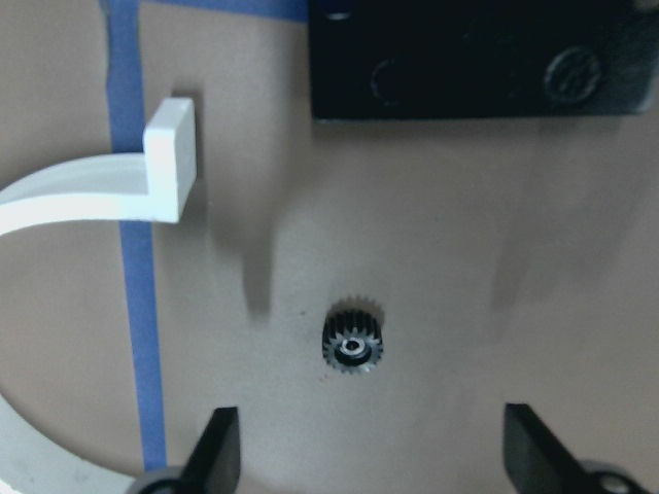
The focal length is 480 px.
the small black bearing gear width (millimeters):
23
